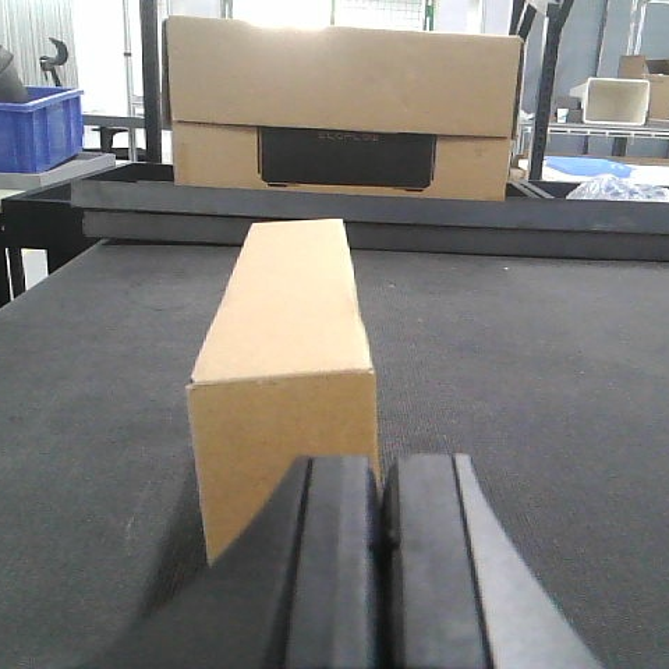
<question>Does the large box have a width larger than 0.4 metres?</question>
<answer>no</answer>
<question>Tell me which of the blue bin and the large box is more distant from the lens.</question>
<answer>the blue bin</answer>
<question>Next: overall length of the large box. A rough figure will do.</question>
<answer>0.48 metres</answer>
<question>Guess how far the package is from the lens. A rough figure will do.</question>
<answer>0.20 metres</answer>
<question>How far do you reckon the blue bin is from the package? A rough figure will do.</question>
<answer>1.59 metres</answer>
